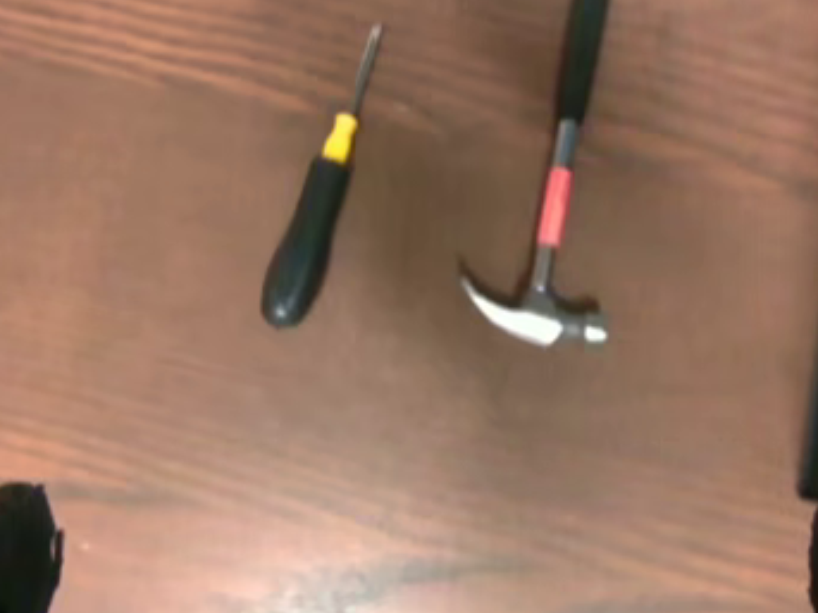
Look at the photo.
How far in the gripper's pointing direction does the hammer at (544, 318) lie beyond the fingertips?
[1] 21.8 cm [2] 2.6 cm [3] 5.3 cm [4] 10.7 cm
1
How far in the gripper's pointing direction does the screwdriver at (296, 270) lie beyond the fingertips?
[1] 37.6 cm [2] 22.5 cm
2
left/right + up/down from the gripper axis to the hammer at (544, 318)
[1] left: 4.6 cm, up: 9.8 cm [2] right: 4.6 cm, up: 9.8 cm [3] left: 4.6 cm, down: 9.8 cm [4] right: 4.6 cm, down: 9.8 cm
4
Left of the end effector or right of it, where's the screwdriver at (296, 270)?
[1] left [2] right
1
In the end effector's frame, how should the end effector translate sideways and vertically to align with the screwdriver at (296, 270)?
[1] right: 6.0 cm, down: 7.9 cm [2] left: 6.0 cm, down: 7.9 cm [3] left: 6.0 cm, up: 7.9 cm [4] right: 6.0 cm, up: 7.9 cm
2
